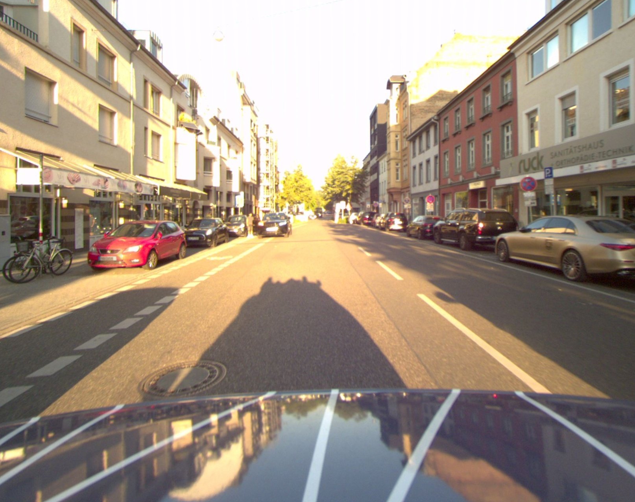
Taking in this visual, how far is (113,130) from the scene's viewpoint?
1714 cm

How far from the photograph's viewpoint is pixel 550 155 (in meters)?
13.1

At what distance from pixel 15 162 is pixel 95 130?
13.9 ft

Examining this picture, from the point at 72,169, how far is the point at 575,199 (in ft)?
75.2

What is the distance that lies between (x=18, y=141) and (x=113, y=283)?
6.63 meters

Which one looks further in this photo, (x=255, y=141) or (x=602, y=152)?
(x=255, y=141)

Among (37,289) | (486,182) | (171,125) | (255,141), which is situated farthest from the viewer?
(255,141)

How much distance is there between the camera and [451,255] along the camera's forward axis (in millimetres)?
13625

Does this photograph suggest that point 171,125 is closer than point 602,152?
No

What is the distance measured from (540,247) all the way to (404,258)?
4.27 m

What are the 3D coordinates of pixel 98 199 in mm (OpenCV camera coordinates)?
(-9864, -2416, 16652)

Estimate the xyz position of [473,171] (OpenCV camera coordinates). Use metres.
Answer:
(10.39, -5.24, 22.67)

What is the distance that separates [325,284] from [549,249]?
18.3ft

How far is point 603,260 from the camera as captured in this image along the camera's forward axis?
6994 millimetres

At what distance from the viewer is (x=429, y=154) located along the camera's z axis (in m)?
31.8

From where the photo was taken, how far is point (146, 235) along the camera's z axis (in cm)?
1138

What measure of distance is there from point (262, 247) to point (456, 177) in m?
16.2

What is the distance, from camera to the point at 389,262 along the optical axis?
11.4 m

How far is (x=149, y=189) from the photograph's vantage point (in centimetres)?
1804

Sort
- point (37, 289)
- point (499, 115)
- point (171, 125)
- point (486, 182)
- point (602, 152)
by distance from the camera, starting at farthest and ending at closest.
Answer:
point (171, 125), point (486, 182), point (499, 115), point (602, 152), point (37, 289)

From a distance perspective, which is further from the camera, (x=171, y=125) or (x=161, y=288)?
(x=171, y=125)

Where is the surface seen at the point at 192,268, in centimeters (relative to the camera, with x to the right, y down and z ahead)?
(-393, 51, 1183)

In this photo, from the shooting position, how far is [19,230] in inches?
511
